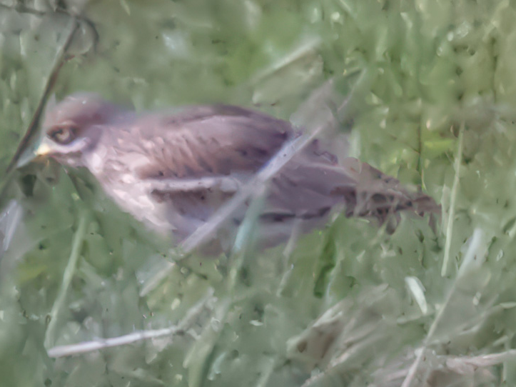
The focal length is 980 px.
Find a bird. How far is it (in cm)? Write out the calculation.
Location: (218, 168)
Edge pixels: (43, 136), (437, 212)
Apparent size = sqrt((437 - 43)^2 + (212 - 136)^2) = 401 px
True size: about 40.0 cm
Distance from the camera = focal length * true size / apparent size = 980 * 40.0 / 401 = 97.8 cm
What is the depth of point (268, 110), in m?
0.97
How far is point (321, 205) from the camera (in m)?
0.95
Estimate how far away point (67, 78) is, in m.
0.91
